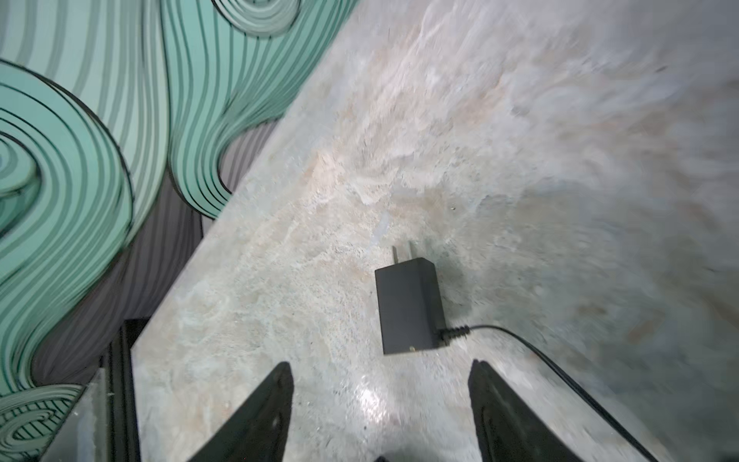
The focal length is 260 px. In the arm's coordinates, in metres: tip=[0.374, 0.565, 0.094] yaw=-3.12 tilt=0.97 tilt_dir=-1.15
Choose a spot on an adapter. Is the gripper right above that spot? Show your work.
Adapter: at (408, 308)
Where the gripper would land: (442, 361)
Offset right in the image ≈ -0.009 m
Offset up in the image ≈ 0.028 m
Image right, in the arm's axes = (cos(yaw), sin(yaw)) = (cos(-3.12), sin(-3.12)) = (-1.000, -0.022)
Image up, in the arm's axes = (-sin(yaw), cos(yaw)) = (0.022, -1.000)
Move = offset right × image right + offset up × image up = -0.009 × (-1.000, -0.022) + 0.028 × (0.022, -1.000) = (0.010, -0.028) m
New position = tip + move = (0.374, 0.565) + (0.010, -0.028) = (0.384, 0.537) m
Distance to move = √(0.010² + (-0.028)²) = 0.030 m
Lined up (within 0.02 m)? 0.030 ≥ 0.02, so no
